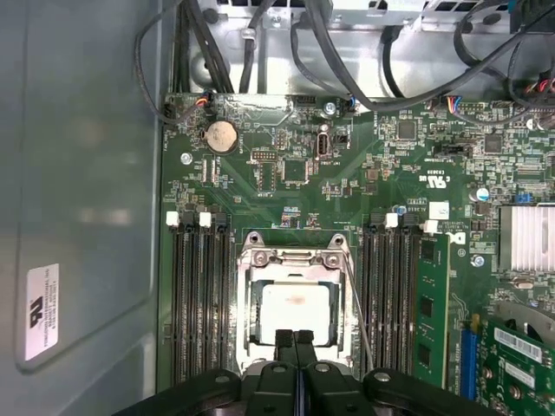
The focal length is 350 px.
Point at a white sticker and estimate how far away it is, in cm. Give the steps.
Pixel: (43, 279)
Opposite edges: (41, 352), (42, 267)
Apparent size = √((42 - 41)² + (352 - 267)²) = 85 px
Real size ≈ 3.0 cm
Depth = focal length × real size / apparent size = 350 × 3.0 / 85 = 12.4 cm
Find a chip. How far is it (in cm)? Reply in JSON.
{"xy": [408, 127], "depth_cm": 22.8}
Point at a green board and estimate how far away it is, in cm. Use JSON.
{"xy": [388, 164], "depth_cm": 22.8}
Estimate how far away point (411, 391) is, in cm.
9.9
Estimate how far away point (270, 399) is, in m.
0.09
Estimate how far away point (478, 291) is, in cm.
22.6
